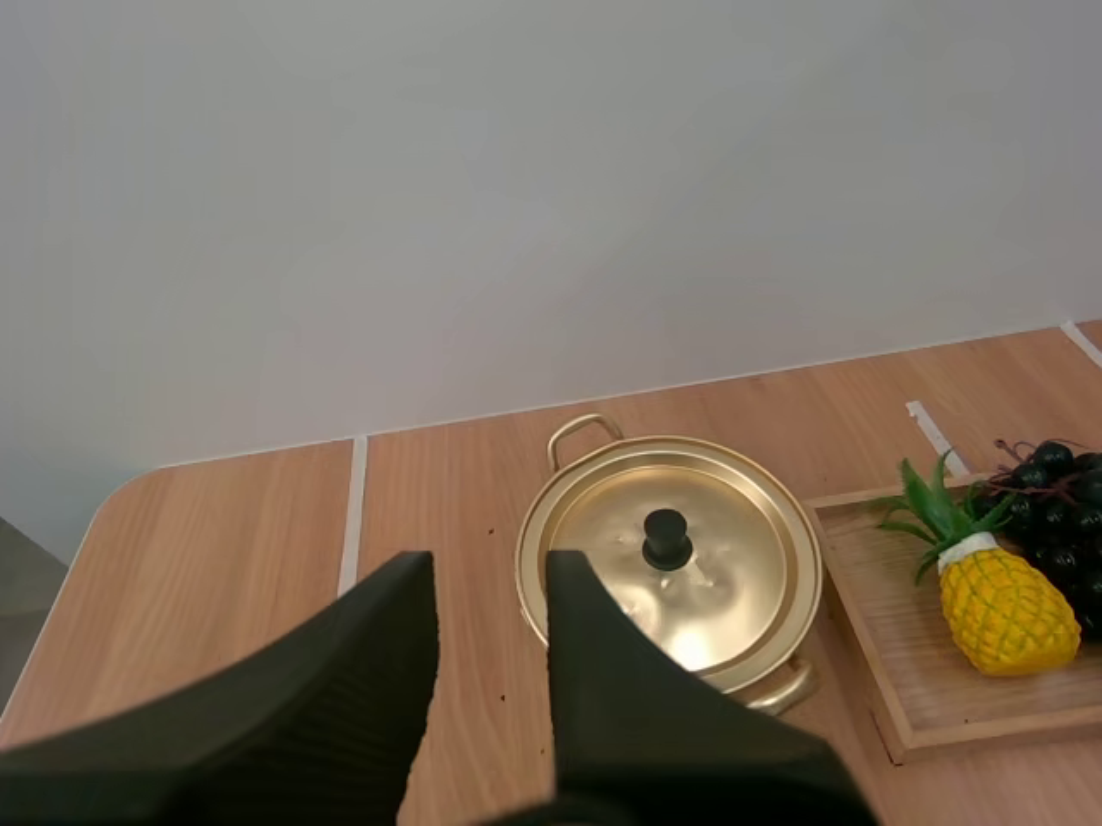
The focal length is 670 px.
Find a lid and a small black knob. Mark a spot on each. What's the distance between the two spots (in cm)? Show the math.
Lid: pixel (701, 546), depth: about 37.4 cm
Small black knob: pixel (667, 546), depth: about 35.5 cm
Gap in the image plane: about 2.3 cm
Depth gap = 37.4 - 35.5 = 1.9 cm
Total distance = sqrt(gap in the image plane^2 + depth gap^2) = sqrt(2.3^2 + 1.9^2) = 3.0 cm
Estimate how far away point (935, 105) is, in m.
0.415
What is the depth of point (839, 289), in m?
0.517
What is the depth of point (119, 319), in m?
0.454
